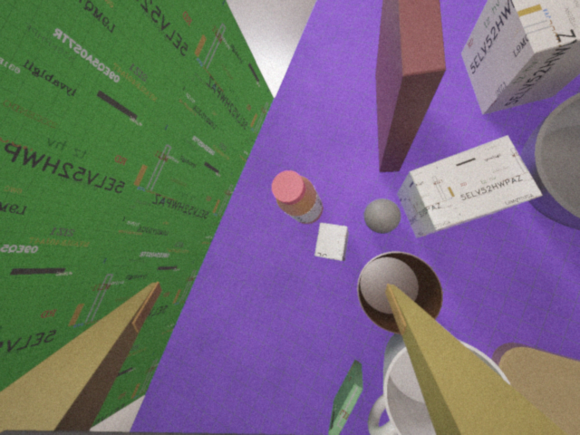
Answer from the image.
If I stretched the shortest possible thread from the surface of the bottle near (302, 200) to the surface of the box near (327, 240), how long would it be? 1.7 centimetres
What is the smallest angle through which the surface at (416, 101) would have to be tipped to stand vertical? 0°
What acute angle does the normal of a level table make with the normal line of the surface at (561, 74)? 90°
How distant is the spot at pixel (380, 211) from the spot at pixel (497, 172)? 10.3 centimetres
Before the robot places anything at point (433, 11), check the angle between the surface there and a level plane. 0°
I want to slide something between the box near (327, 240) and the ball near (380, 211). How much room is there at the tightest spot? 2.1 centimetres
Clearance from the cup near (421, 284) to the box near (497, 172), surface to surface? 2.8 centimetres
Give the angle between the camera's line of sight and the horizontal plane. 73°
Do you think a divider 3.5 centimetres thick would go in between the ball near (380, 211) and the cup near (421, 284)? No
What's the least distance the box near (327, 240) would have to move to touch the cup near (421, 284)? 2.1 centimetres
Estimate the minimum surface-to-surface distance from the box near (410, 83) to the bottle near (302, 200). 7.8 centimetres
